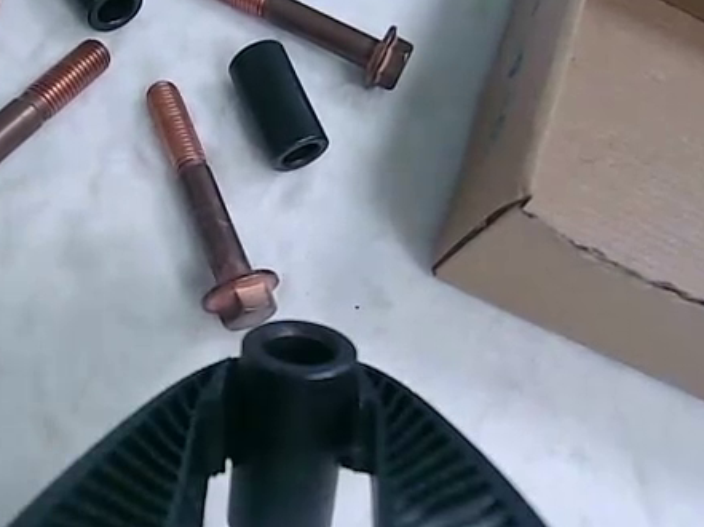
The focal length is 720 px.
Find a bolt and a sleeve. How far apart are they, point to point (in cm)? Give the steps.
Bolt: at (209, 205), depth ≈ 19.4 cm
Sleeve: at (280, 103), depth ≈ 20.3 cm
Difference in the image plane ≈ 3.5 cm
Depth difference = 20.3 - 19.4 = 0.9 cm
Distance = √(difference in the image plane² + depth difference²) = √(3.5² + 0.9²) = 3.6 cm
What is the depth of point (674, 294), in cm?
17.1
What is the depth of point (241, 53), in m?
0.207
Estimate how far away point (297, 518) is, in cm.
12.9
